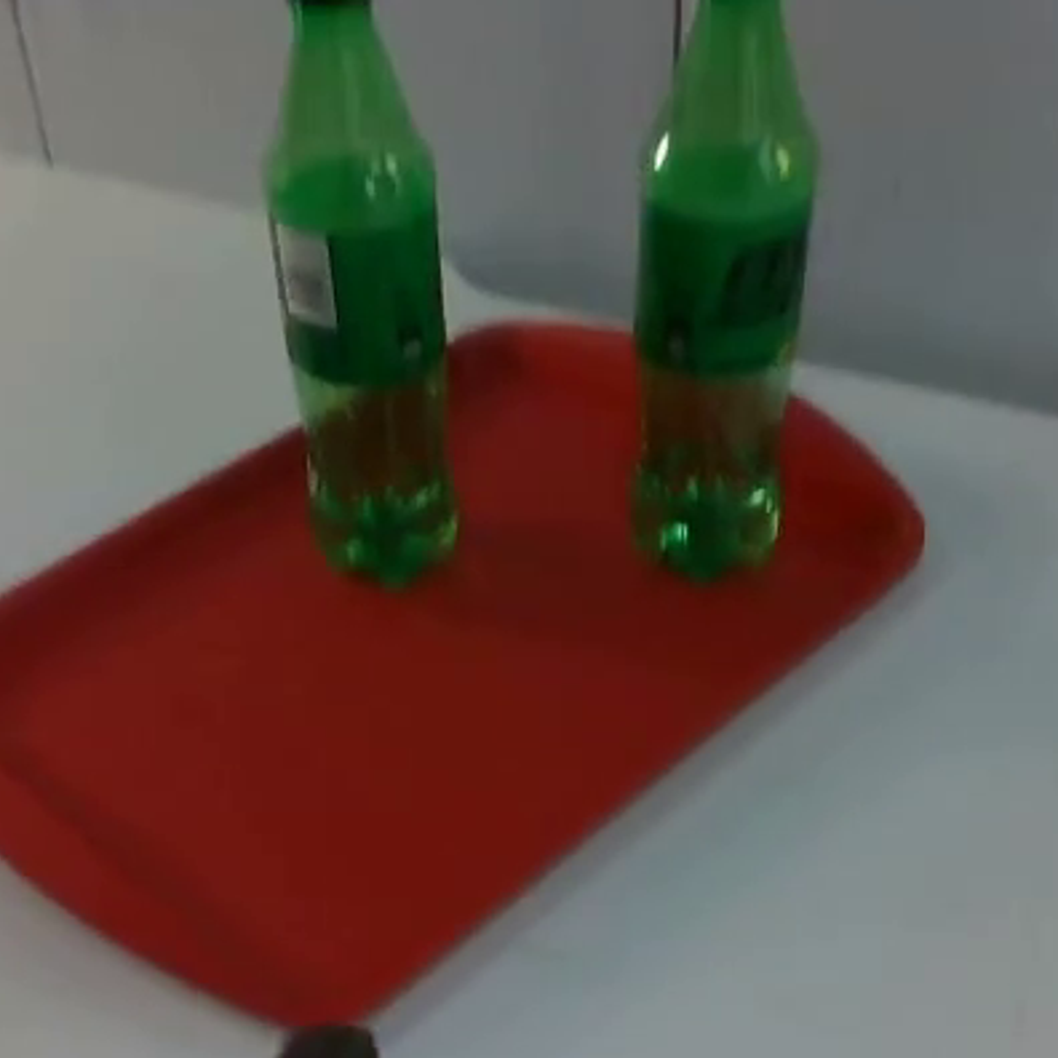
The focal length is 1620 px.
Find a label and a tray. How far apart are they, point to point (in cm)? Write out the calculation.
Label: at (362, 292), depth ~ 57.6 cm
Tray: at (284, 773), depth ~ 59.3 cm
Gap in the image plane ~ 17.4 cm
Depth gap = 59.3 - 57.6 = 1.7 cm
Distance = sqrt(gap in the image plane**2 + depth gap**2) = sqrt(17.4**2 + 1.7**2) = 17.5 cm
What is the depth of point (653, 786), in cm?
58.3
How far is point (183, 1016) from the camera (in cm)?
51.8
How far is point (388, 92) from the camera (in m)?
0.552
